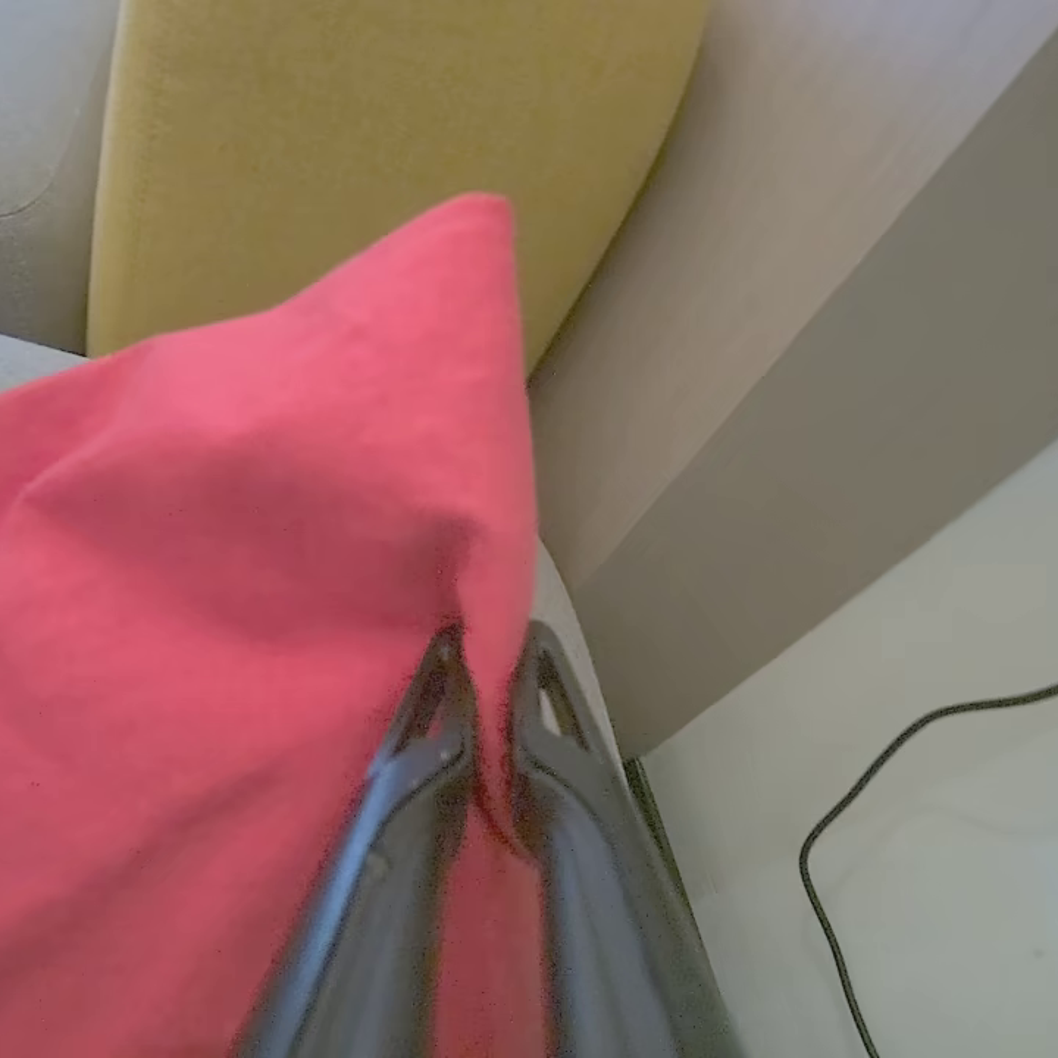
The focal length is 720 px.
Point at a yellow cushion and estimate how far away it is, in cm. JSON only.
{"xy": [366, 131], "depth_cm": 38.6}
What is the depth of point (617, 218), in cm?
44.9
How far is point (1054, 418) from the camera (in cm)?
39.3
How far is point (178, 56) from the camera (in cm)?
36.2
